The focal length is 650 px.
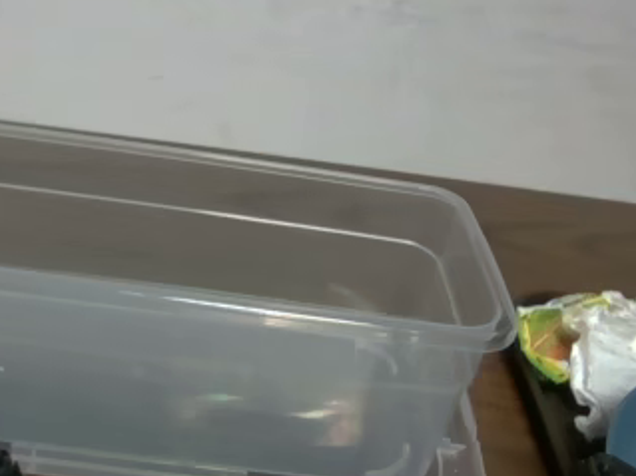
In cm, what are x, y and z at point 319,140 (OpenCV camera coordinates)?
(0.1, -9.1, 61.1)

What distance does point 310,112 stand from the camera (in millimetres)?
597

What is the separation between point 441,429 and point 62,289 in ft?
0.54

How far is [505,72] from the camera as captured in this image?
0.58 meters

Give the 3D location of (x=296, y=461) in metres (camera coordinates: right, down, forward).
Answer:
(-0.010, 0.100, 0.286)

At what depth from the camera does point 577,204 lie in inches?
24.59

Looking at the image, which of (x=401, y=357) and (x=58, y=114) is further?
(x=58, y=114)

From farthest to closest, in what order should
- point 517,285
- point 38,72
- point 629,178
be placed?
point 629,178, point 38,72, point 517,285

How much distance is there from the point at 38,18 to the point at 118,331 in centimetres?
40.9

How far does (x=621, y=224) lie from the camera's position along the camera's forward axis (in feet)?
1.98

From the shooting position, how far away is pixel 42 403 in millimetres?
268

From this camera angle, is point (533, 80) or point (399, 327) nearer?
point (399, 327)

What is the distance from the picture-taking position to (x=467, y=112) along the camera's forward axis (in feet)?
1.98

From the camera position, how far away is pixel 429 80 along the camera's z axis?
58.6cm

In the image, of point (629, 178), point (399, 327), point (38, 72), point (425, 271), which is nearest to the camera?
point (399, 327)

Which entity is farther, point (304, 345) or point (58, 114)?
point (58, 114)

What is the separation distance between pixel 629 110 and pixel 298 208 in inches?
15.85

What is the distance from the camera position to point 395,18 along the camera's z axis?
557 mm

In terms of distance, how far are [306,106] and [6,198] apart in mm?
309

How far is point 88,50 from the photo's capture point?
0.56m

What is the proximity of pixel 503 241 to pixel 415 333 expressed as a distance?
1.048ft

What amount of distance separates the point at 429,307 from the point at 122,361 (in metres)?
0.16

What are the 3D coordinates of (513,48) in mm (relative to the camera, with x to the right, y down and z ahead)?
(169, -164, 574)
